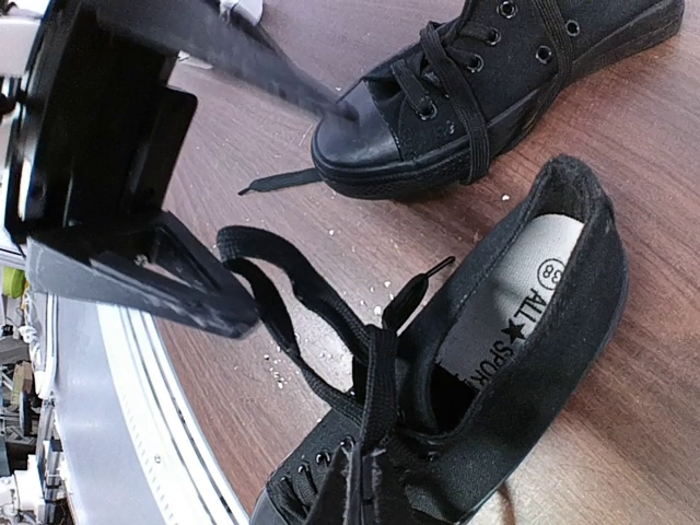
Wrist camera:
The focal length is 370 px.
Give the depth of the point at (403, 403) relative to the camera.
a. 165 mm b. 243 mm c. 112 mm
c
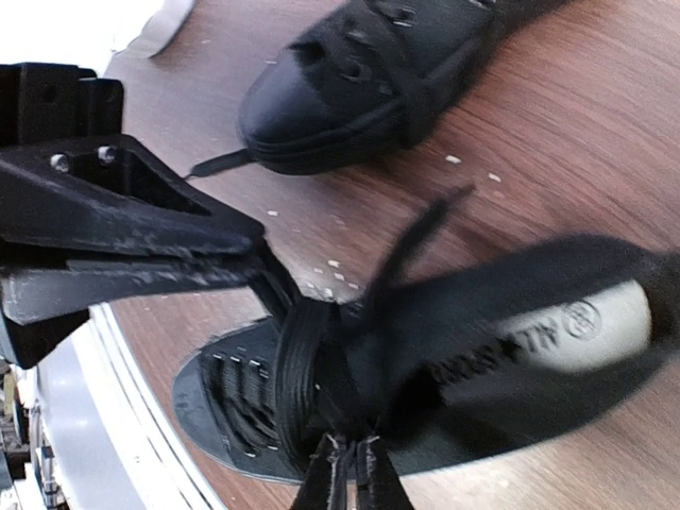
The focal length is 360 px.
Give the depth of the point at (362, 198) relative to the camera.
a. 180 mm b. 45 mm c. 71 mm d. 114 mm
a
